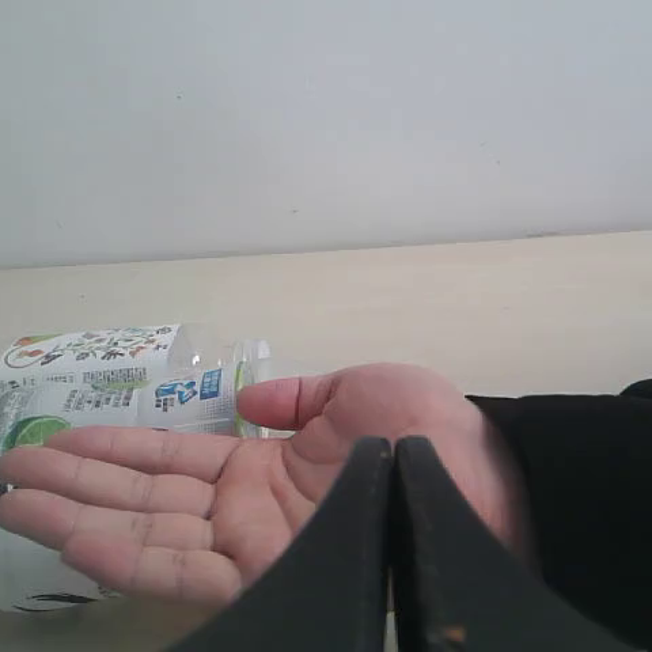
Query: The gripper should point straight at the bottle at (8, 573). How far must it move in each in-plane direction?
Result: You'd go 17.2 cm to the left and 15.0 cm down.
